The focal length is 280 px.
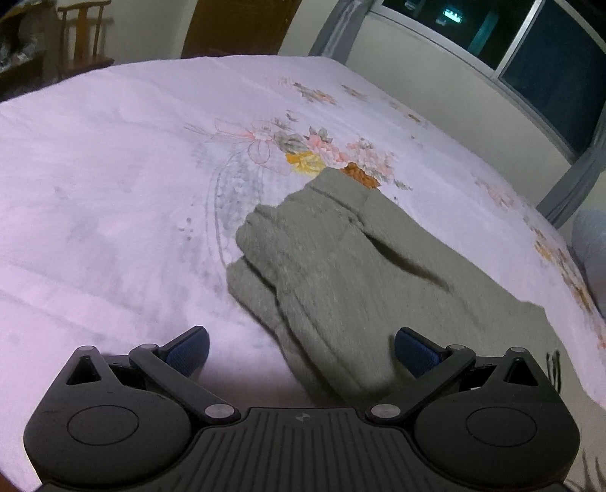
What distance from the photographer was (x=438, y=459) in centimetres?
4.1

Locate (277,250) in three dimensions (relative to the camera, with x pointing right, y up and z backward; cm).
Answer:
(-1.4, 0.6, -14.8)

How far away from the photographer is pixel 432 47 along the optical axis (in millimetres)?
1131

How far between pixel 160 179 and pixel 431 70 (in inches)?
65.73

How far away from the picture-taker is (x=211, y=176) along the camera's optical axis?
215mm

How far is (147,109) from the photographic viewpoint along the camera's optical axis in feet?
0.81

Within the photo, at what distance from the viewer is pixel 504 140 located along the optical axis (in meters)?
1.25

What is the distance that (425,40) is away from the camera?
1.12 m

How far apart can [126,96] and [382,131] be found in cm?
46.6

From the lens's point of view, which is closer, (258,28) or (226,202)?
(226,202)

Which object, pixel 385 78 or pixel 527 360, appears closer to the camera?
pixel 527 360

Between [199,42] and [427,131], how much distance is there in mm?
1795

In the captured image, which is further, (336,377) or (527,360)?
(336,377)

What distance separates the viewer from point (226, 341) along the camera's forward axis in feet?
0.44

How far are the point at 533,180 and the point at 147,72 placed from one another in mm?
1958

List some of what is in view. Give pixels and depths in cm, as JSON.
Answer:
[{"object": "grey-green pants", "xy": [333, 273], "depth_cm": 15.1}]

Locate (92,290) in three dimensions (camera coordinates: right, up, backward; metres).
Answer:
(-0.108, -0.015, -0.116)

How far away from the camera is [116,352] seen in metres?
0.10
